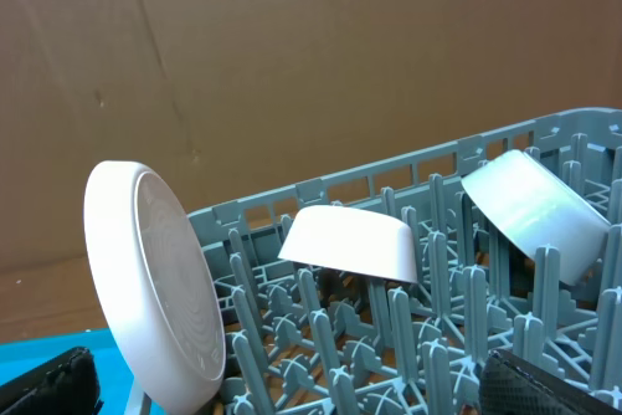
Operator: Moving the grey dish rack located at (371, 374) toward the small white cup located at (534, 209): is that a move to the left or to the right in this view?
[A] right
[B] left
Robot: A
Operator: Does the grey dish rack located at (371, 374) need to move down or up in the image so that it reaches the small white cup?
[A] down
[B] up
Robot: B
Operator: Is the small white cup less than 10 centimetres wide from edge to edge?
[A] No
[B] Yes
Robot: B
